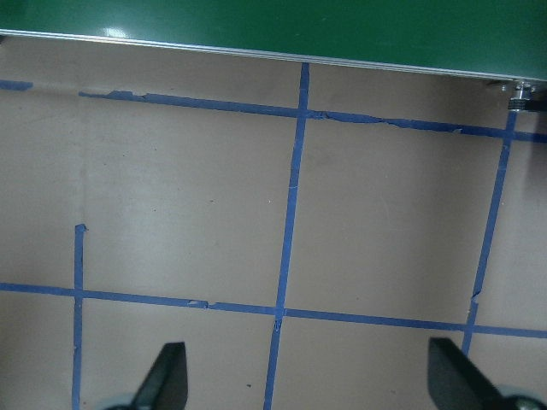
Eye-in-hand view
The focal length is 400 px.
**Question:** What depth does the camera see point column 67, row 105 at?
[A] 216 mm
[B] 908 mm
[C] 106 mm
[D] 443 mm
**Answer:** D

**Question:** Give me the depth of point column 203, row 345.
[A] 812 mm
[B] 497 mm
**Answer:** B

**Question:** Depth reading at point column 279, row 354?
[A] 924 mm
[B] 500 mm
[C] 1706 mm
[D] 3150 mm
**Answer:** B

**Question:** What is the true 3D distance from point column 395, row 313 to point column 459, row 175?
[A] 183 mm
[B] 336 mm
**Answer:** A

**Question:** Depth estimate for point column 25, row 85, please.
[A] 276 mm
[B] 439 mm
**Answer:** B

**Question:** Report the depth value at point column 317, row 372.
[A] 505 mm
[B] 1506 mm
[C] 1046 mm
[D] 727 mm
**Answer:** A

